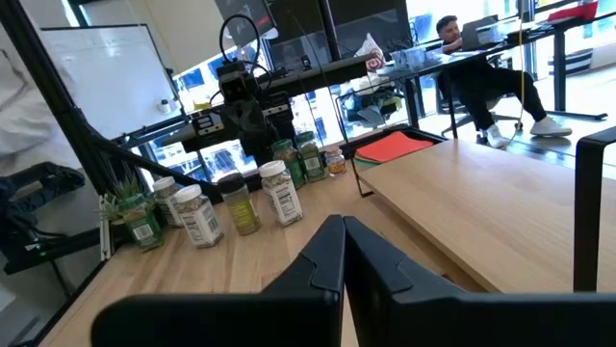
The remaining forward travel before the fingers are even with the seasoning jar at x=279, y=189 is 38.0 centimetres.
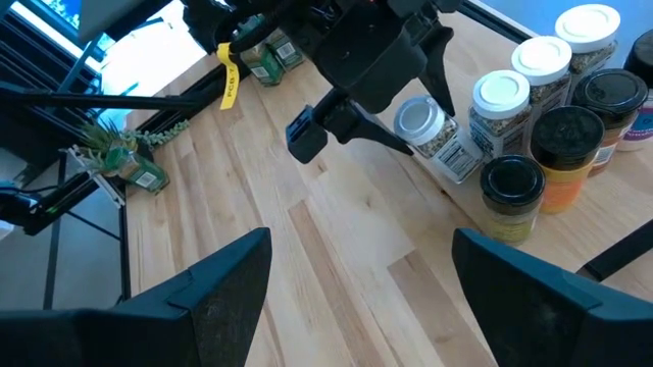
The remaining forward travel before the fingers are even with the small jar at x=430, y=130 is 18.2 centimetres.
